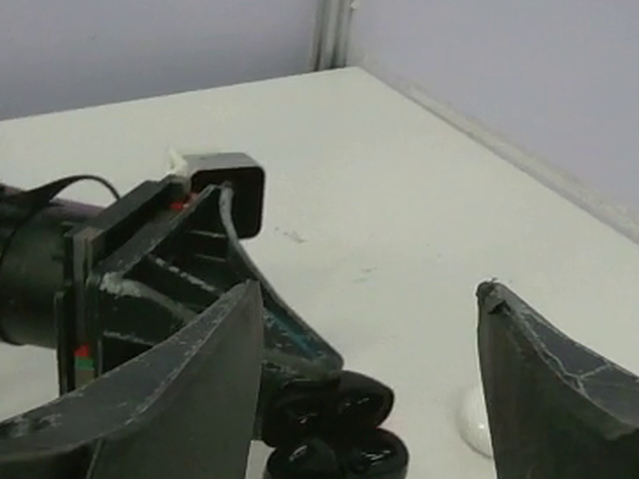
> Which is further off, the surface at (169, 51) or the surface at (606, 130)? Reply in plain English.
Measured from the camera, the farther of the surface at (169, 51) and the surface at (606, 130) is the surface at (169, 51).
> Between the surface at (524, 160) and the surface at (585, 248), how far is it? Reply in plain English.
Measured in 3D, the distance from the surface at (585, 248) to the surface at (524, 160) is 13.1 centimetres.
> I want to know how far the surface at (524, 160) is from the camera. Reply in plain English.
Looking through the camera, the surface at (524, 160) is about 66.4 centimetres away.
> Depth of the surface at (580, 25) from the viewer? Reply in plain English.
Relative to the camera, the surface at (580, 25) sits at a depth of 57.6 centimetres.
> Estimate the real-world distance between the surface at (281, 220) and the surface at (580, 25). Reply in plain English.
The direct distance between the surface at (281, 220) and the surface at (580, 25) works out to 31.0 centimetres.
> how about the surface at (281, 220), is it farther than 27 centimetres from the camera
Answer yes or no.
Yes
